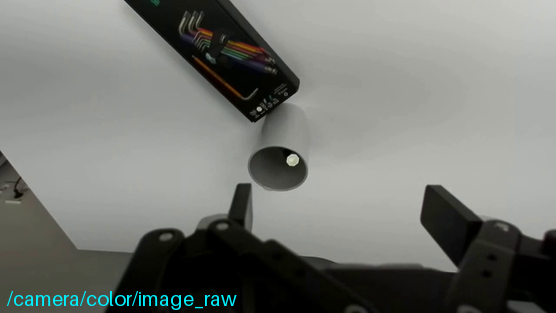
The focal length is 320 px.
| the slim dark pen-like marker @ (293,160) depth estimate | 16 inches |
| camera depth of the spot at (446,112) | 20 inches |
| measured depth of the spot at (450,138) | 21 inches |
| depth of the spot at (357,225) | 27 inches |
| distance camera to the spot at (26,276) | 46 inches |
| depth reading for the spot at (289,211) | 27 inches |
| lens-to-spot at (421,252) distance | 28 inches |
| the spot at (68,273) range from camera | 45 inches |
